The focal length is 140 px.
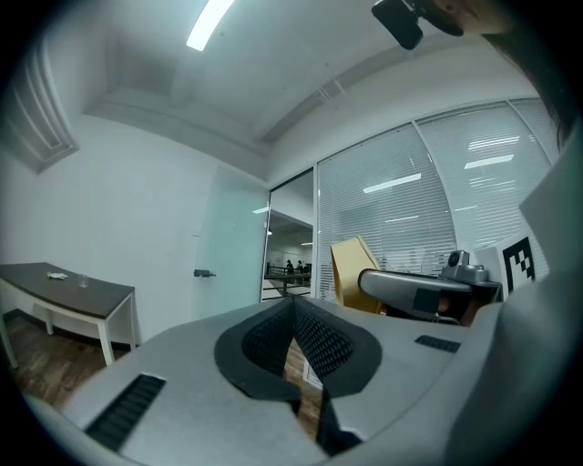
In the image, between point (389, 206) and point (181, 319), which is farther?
point (181, 319)

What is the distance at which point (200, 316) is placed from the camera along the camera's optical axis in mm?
1326

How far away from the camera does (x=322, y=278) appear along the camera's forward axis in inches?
52.40

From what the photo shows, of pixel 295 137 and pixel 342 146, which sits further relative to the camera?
pixel 295 137

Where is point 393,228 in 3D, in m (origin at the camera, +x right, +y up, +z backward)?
(0.814, 0.033, -0.983)

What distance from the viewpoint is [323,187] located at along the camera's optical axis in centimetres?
155.4

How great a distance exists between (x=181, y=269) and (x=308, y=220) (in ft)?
9.458

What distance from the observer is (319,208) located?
60.49 inches

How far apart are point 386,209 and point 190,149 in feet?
8.132

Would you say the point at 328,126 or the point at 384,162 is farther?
the point at 328,126

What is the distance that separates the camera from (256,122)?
2.281 meters

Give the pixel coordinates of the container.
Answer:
(351,268)

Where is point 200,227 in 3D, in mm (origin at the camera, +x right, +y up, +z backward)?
(-1180, 62, -1554)

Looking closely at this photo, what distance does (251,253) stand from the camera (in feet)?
6.474

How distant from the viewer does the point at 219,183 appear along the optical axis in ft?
5.670

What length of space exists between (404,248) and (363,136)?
51.44 inches

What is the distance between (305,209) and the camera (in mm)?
3494

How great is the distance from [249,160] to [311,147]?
1256 millimetres
